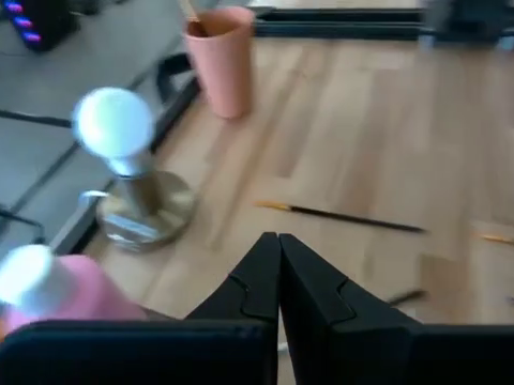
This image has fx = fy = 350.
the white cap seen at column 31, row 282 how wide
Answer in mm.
34
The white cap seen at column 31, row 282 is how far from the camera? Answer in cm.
14.9
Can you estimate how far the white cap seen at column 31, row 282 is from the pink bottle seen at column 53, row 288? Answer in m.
0.011
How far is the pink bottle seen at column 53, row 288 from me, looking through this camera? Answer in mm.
158
